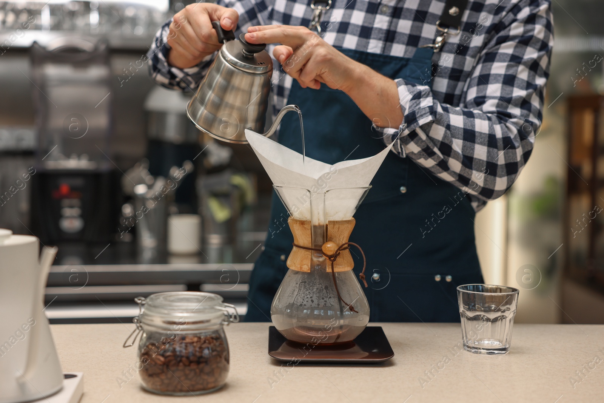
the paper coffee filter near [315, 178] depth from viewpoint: 1.149 metres
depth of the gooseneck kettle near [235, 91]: 1.241 metres
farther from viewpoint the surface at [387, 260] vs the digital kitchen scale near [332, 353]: the surface at [387, 260]
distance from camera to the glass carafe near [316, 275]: 1.126 metres
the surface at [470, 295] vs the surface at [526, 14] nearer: the surface at [470, 295]
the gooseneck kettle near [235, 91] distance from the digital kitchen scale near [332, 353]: 0.402 metres
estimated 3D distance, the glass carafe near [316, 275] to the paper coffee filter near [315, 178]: 0.130 metres
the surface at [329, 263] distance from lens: 1.120 metres
